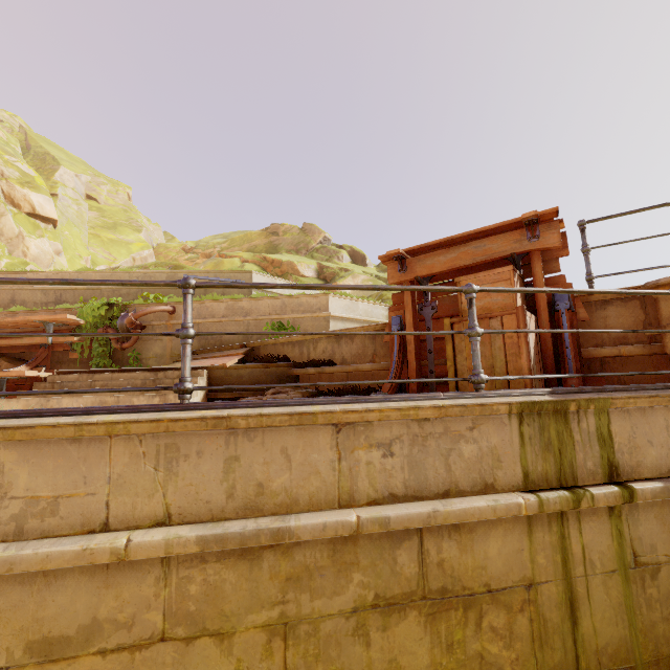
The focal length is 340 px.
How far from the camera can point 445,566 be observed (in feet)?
7.44

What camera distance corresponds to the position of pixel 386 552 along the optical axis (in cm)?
222

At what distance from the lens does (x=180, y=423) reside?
82.4 inches

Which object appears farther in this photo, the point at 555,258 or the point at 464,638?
the point at 555,258

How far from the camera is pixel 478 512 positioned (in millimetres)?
2230

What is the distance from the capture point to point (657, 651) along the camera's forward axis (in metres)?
2.44

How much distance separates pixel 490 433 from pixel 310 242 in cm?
2152

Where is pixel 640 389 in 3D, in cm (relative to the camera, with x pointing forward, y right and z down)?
(278, 253, 46)

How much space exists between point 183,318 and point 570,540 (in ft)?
10.5

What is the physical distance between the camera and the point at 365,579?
85.4 inches

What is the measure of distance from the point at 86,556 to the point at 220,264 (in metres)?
19.0

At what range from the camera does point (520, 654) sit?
227 centimetres

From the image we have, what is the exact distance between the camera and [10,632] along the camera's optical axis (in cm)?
182

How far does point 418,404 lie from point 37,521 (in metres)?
2.40

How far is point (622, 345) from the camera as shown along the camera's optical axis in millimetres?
3744

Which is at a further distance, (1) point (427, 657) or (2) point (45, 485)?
(1) point (427, 657)

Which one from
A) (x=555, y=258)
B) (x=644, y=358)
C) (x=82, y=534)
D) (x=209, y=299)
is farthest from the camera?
(x=209, y=299)

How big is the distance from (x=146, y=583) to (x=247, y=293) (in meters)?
9.94

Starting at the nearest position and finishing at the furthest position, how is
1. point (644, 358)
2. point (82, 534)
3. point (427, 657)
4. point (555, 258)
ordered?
point (82, 534) < point (427, 657) < point (644, 358) < point (555, 258)

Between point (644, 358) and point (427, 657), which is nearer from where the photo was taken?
point (427, 657)

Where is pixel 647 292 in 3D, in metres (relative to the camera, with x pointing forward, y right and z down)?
(2.99, 2.79, -0.38)

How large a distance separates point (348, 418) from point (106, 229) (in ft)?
78.5

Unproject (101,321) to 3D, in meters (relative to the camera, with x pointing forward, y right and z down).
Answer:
(9.10, -6.36, -0.36)
